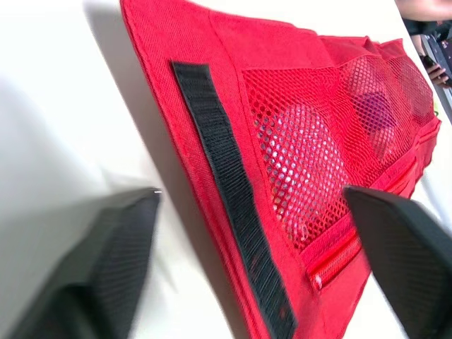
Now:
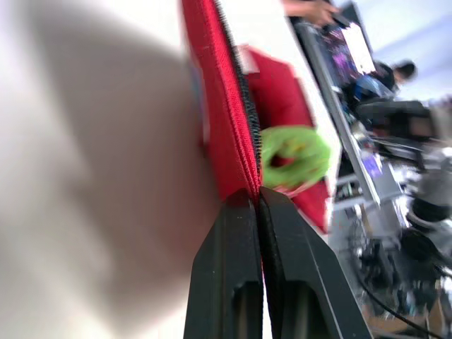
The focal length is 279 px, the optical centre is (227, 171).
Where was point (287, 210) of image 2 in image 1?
on the gripper
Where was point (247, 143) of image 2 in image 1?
moved
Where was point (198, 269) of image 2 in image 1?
on the gripper
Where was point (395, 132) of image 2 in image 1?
out of view
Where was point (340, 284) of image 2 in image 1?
on the gripper
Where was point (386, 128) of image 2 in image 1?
out of view
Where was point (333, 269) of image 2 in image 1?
on the gripper
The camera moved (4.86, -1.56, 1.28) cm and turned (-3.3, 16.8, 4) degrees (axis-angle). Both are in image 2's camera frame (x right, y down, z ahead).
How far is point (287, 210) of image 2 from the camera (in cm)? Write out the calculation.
Match in image 1: it moves with the camera, so can't triangulate
Estimated depth: about 7.5 cm
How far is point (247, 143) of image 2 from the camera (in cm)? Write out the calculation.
Match in image 1: it moved, so can't triangulate
Estimated depth: about 8.9 cm
